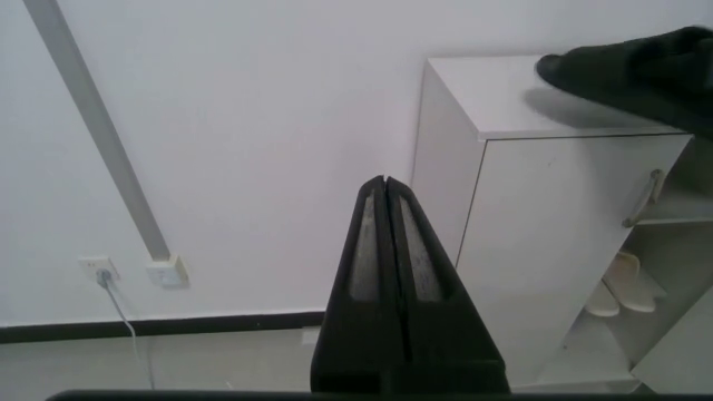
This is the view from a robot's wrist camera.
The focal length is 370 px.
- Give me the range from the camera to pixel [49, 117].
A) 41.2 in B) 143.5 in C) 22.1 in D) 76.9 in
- C) 22.1 in
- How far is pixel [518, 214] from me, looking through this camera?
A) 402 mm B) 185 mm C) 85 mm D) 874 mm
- A) 402 mm
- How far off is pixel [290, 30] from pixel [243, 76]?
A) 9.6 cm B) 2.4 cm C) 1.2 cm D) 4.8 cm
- A) 9.6 cm
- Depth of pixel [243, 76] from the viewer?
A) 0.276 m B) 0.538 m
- B) 0.538 m
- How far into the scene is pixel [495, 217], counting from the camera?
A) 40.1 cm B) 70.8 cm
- A) 40.1 cm
